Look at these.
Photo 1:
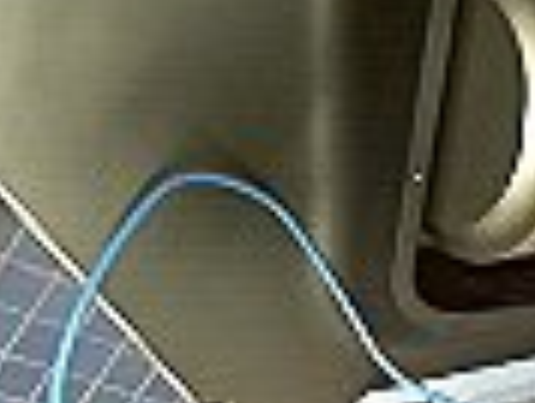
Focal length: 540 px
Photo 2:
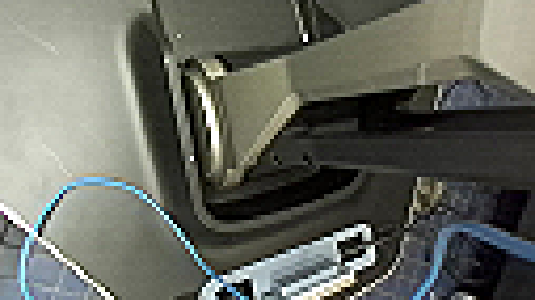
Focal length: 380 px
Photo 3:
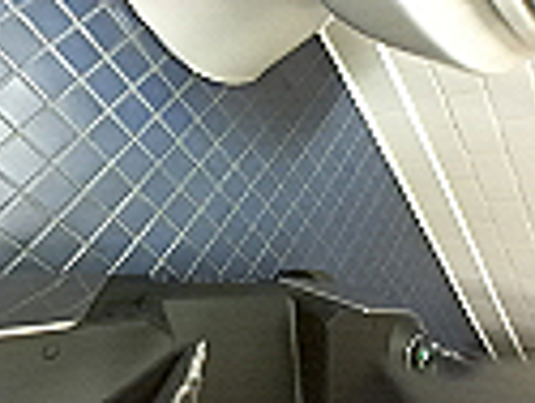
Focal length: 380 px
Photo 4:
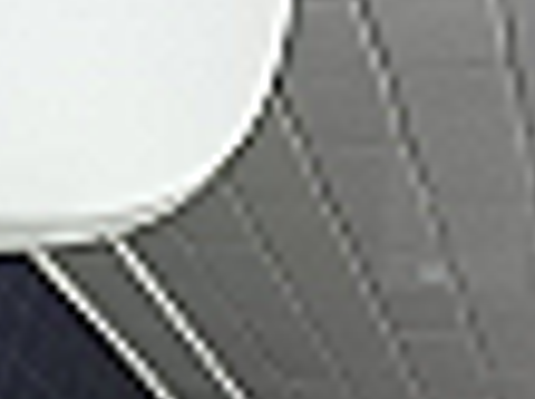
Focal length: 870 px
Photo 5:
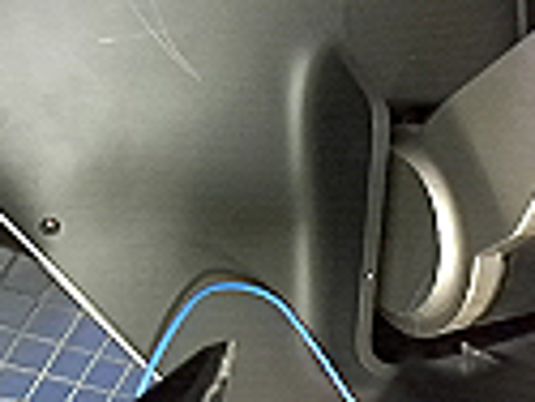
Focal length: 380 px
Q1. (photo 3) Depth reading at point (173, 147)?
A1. 0.59 meters

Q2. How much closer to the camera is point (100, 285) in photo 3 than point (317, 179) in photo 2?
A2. 0.12 meters

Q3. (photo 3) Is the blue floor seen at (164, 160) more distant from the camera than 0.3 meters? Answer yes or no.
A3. yes

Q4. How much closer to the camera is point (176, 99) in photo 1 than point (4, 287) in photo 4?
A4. 0.65 meters

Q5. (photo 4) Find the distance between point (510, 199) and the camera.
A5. 0.73 meters

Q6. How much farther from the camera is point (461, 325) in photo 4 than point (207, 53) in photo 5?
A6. 0.69 meters

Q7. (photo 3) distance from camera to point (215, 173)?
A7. 0.65 meters

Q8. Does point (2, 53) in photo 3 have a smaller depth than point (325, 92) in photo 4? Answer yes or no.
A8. yes

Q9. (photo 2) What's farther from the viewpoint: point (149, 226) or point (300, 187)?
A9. point (300, 187)

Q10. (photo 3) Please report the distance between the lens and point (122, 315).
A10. 0.29 meters

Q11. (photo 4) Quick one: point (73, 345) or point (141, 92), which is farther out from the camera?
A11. point (73, 345)

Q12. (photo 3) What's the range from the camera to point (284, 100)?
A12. 0.75 meters

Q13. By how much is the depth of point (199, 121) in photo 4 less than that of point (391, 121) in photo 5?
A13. 0.08 meters

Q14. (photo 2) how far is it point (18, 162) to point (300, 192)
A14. 0.29 meters

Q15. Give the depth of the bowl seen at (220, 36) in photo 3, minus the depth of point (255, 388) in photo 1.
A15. 0.26 meters

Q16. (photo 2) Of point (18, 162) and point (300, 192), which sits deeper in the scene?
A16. point (300, 192)

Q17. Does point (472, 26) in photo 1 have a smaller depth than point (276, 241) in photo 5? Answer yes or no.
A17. yes

